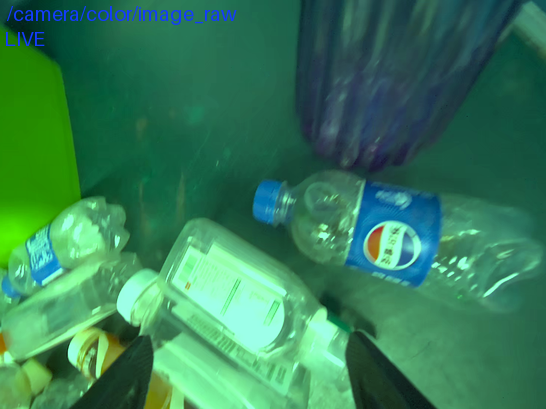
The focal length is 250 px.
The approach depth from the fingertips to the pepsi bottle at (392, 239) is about 2 inches.
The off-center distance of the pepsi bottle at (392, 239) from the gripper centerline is 3 inches right.
